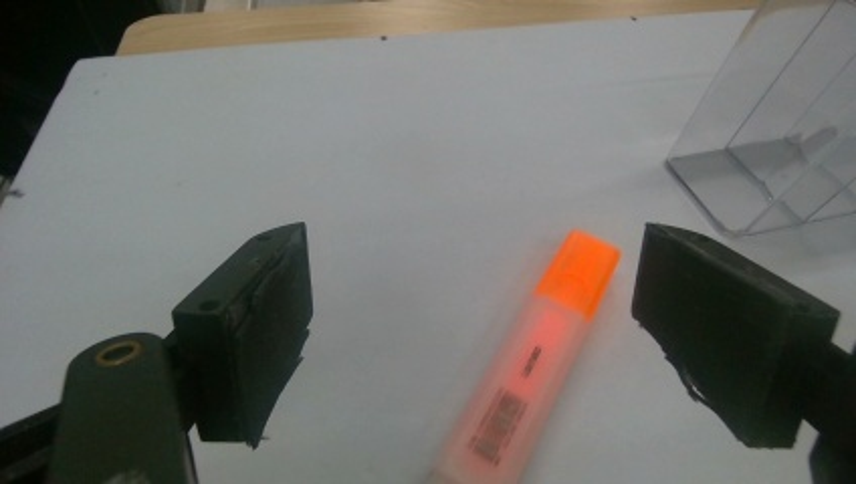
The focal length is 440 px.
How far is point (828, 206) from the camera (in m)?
0.207
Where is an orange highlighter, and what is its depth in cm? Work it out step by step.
Pixel: (491, 440)
Edge pixels: (500, 353), (562, 384)
Apparent span = sqrt((562 - 500)**2 + (384 - 353)**2) = 69 px
Physical span ~ 2.3 cm
Distance from the camera = focal length * physical span / apparent span = 440 * 2.3 / 69 = 14.7 cm
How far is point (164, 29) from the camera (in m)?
0.351
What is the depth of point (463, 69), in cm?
29.2
